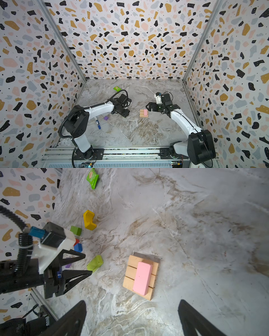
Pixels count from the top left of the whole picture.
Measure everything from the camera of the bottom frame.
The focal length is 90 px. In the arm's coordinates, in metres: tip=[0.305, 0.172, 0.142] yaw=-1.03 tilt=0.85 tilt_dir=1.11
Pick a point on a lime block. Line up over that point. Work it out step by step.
Lime block: pixel (95, 263)
Spot straight below the gripper: (162, 287)
Offset right in the picture ≈ -0.200 m
Offset up in the picture ≈ 0.058 m
Picture right, in the arm's axes = (cos(yaw), sin(yaw)) = (cos(-1.03), sin(-1.03)) = (0.515, -0.857)
Picture up, in the arm's axes = (-sin(yaw), cos(yaw)) = (0.857, 0.515)
Move = offset right × picture right + offset up × picture up = -0.200 × (0.515, -0.857) + 0.058 × (0.857, 0.515) = (-0.053, 0.201) m
Goal = tip + move = (0.305, 0.172) + (-0.053, 0.201) = (0.252, 0.373) m
Distance to move = √((-0.053)² + 0.201²) = 0.208 m
Already lined up (within 0.02 m)? 0.208 ≥ 0.02, so no
